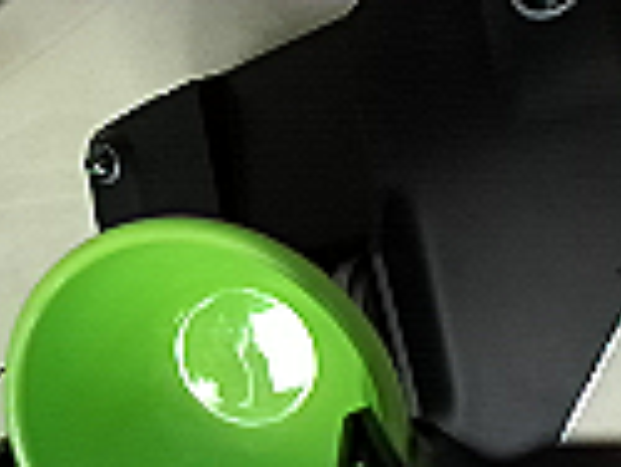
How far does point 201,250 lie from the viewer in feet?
0.487

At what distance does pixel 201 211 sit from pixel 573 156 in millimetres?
390

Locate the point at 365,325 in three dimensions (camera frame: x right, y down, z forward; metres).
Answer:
(0.017, 0.029, 0.139)

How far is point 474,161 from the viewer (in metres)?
0.380

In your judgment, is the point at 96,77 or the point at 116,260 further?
the point at 96,77

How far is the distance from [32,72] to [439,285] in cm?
110.5

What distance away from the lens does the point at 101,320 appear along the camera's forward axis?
15.5cm

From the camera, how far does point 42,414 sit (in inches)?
5.58

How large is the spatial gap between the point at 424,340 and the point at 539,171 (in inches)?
6.73

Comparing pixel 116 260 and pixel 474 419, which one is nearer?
pixel 116 260

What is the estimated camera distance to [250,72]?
55.5 centimetres

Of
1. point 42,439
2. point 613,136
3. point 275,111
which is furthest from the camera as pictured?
point 275,111

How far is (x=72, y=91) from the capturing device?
1.018 meters

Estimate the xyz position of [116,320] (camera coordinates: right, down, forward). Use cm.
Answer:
(-6.8, 3.0, 15.9)

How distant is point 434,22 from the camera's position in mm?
386

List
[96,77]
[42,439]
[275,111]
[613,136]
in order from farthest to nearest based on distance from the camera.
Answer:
[96,77] > [275,111] > [613,136] > [42,439]

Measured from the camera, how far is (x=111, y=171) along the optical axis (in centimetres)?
61.0

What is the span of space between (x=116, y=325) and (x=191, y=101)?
43.7 centimetres

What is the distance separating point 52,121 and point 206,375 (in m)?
1.109

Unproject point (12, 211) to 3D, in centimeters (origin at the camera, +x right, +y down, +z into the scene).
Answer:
(-80.2, -6.0, 123.0)

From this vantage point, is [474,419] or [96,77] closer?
[474,419]

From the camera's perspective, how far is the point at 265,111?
54.3 centimetres

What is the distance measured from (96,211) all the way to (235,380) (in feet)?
1.808
